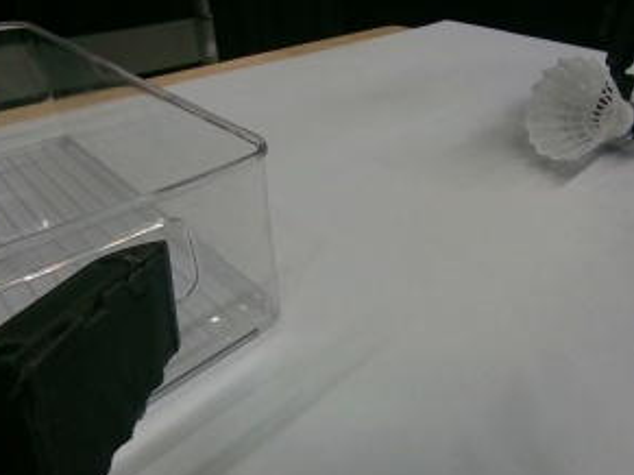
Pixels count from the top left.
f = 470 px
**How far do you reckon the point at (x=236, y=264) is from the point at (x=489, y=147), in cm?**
23.5 cm

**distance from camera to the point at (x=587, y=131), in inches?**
11.9 in

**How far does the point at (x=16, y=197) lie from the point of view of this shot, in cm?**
29.2 cm

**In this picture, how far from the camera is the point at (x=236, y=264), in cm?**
17.0 cm

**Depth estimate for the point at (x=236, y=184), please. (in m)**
0.152 m

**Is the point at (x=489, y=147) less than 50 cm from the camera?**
yes

